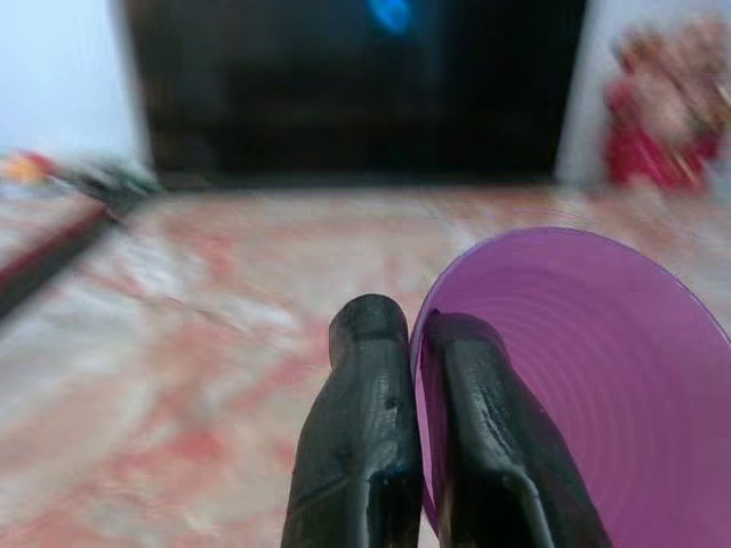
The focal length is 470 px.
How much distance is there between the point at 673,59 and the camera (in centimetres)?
93.2

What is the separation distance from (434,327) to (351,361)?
0.020 m

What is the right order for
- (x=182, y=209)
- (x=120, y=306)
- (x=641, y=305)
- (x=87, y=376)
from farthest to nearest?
(x=182, y=209)
(x=120, y=306)
(x=87, y=376)
(x=641, y=305)

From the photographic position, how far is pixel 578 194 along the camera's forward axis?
3.068ft

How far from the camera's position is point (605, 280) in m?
0.121

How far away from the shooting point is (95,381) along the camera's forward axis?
356mm

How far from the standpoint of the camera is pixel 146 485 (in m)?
0.269

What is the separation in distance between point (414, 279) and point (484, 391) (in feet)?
1.571

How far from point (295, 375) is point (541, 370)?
0.268 meters

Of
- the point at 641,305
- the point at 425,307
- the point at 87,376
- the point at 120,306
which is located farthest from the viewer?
the point at 120,306

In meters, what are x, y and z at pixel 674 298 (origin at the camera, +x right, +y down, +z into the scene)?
(0.078, 0.006, 0.115)

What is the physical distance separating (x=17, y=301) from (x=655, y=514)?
569mm

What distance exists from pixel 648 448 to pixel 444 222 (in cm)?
65.5

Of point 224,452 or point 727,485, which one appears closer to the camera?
point 727,485

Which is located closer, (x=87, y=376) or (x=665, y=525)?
(x=665, y=525)

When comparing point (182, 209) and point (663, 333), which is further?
point (182, 209)

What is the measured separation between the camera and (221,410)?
33.0cm

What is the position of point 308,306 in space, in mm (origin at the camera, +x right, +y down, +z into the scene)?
(-61, 32, 475)

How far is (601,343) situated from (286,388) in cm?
27.1

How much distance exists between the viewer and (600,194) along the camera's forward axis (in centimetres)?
93.9

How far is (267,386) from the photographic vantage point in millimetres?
356

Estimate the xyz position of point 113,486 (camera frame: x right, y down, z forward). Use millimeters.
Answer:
(-150, 124, 268)

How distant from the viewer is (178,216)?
2.520 feet
